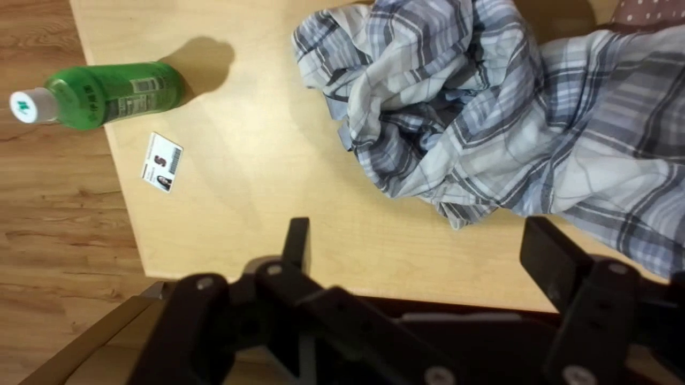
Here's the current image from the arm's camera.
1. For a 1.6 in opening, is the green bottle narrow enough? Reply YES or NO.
NO
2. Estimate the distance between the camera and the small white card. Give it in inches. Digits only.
24.0
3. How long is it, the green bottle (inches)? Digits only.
8.1
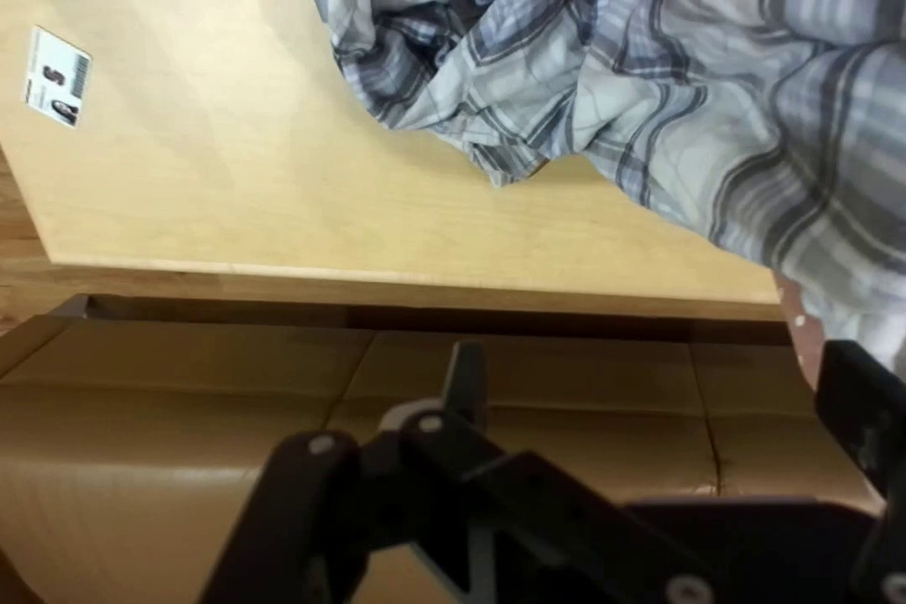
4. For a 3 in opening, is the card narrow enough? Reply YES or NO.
YES
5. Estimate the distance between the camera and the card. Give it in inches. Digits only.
24.0
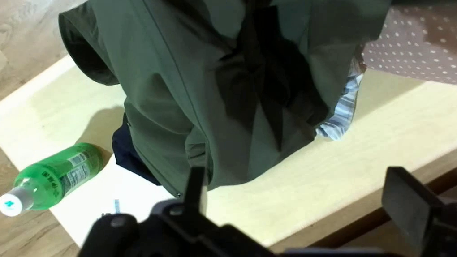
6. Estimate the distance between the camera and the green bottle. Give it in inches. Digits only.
18.4
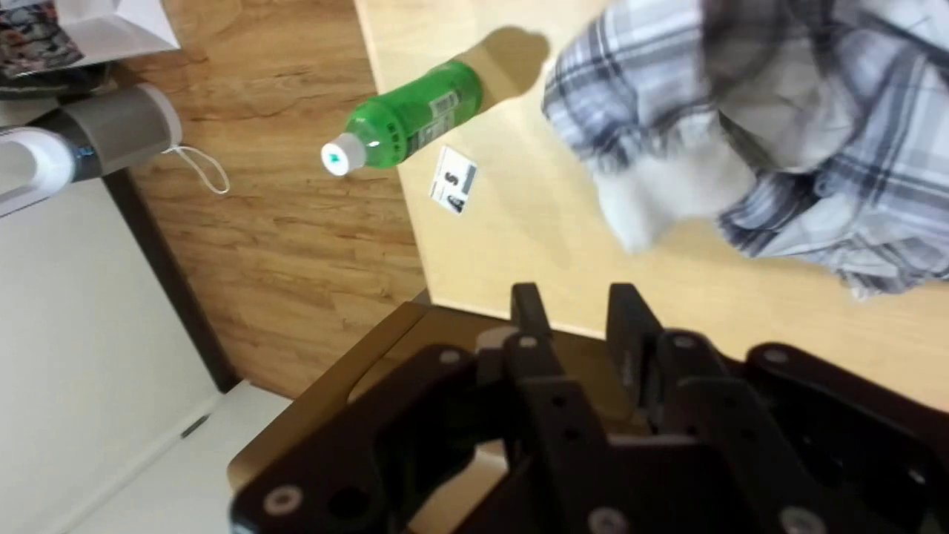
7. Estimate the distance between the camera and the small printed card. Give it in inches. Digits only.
27.4
